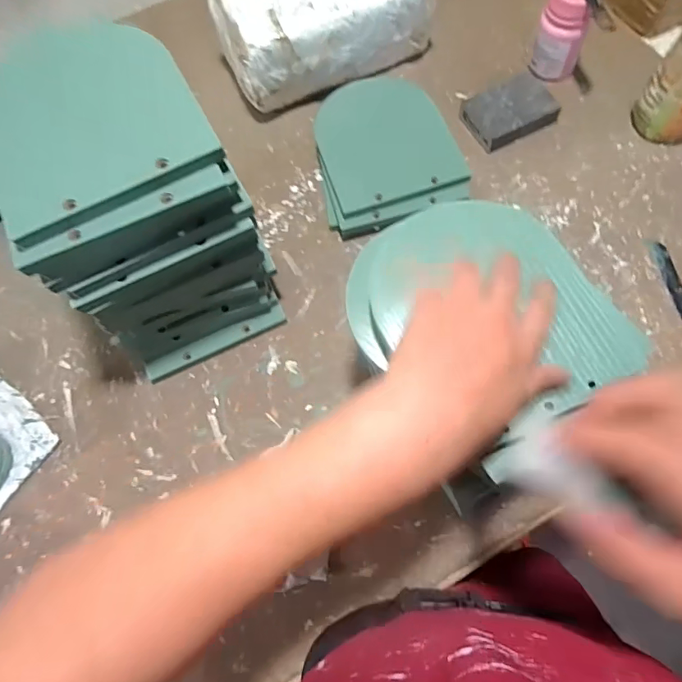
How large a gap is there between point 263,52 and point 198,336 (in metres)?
0.319

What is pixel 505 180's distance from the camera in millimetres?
543

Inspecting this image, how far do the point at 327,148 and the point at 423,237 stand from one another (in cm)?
25.2

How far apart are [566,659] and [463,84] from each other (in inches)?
24.63

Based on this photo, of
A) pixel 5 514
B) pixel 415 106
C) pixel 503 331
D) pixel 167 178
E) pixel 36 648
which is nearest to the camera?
pixel 36 648

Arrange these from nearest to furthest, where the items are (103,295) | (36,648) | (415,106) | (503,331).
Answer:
(36,648) < (503,331) < (103,295) < (415,106)

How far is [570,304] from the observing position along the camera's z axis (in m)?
0.314

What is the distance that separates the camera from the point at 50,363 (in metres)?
0.523

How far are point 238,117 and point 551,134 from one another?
15.89 inches

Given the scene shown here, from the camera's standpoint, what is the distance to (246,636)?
0.412m

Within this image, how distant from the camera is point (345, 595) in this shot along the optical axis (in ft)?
1.364

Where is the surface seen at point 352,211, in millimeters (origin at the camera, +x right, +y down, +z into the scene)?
(14, -143, 514)

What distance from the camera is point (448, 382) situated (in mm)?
231

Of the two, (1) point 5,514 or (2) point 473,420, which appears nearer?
(2) point 473,420

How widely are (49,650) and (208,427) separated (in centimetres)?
28.8

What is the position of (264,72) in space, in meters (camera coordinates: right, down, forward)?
(-0.085, -0.307, 0.541)

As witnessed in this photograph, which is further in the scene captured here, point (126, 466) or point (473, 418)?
point (126, 466)

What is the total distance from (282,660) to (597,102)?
0.707 m

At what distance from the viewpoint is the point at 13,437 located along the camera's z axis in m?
0.492

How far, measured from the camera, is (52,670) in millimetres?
191

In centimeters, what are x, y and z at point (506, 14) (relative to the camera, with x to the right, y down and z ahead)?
(23.5, -46.2, 63.8)

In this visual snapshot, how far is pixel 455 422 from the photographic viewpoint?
0.738 ft

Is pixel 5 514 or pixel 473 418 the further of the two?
pixel 5 514
